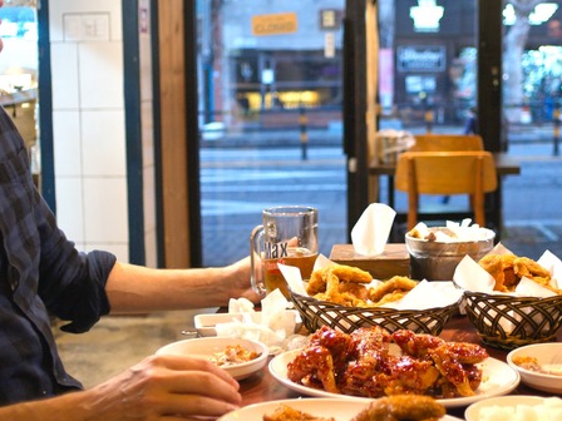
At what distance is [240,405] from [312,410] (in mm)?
98

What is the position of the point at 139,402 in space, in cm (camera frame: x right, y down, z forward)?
(-17, 23, 115)

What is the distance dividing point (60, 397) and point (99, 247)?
12.8 feet

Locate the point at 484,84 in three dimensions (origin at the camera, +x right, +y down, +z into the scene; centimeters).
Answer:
(126, -78, 568)

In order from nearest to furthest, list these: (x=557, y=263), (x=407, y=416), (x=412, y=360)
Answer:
1. (x=407, y=416)
2. (x=412, y=360)
3. (x=557, y=263)

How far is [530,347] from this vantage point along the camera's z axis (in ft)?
4.50

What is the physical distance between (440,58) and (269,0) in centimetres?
122

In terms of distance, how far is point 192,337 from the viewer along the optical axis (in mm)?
1570

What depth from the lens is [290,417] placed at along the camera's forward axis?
110cm

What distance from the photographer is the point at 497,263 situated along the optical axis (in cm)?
153

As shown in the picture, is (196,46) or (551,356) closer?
(551,356)

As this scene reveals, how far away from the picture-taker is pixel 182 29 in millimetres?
5864

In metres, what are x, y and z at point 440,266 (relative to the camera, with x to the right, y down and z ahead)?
(0.30, 0.10, 1.72)

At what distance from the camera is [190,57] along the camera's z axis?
232 inches

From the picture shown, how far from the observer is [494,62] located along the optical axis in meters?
5.66

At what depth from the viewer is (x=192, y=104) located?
594 centimetres

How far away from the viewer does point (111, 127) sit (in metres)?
4.99

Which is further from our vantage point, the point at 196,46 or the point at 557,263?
the point at 196,46

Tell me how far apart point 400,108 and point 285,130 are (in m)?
4.06

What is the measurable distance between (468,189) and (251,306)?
3.01m

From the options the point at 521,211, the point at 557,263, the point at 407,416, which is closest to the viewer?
the point at 407,416

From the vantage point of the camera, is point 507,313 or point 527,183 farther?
point 527,183

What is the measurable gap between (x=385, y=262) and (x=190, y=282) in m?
0.40
